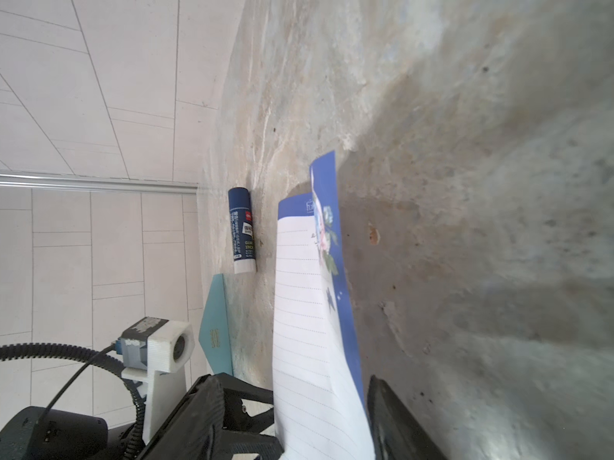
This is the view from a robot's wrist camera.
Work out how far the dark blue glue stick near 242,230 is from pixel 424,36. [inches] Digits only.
9.4
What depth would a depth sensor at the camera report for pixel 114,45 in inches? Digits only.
15.5
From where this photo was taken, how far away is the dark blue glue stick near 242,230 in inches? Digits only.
11.8
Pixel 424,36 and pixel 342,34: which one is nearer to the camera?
pixel 424,36
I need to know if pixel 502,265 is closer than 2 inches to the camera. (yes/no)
No.
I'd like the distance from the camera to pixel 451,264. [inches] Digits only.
3.9
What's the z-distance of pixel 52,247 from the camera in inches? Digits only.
27.3
